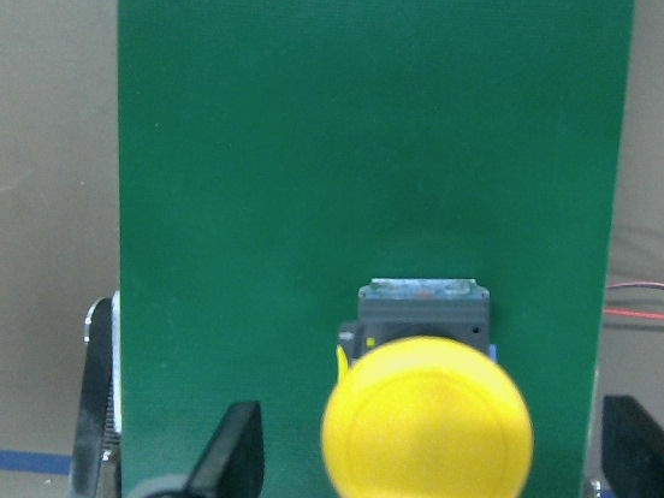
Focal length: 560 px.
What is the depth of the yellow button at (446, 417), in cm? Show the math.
Physical size ≈ 4.9 cm
Endpoints: (324, 417), (528, 417)
Size in the image = 528 − 324 = 204 px
Distance = focal length × physical size / size in the image = 560 × 4.9 / 204 = 13.5 cm
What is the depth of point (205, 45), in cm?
16.5
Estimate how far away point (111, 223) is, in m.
0.245
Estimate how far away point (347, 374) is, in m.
0.137
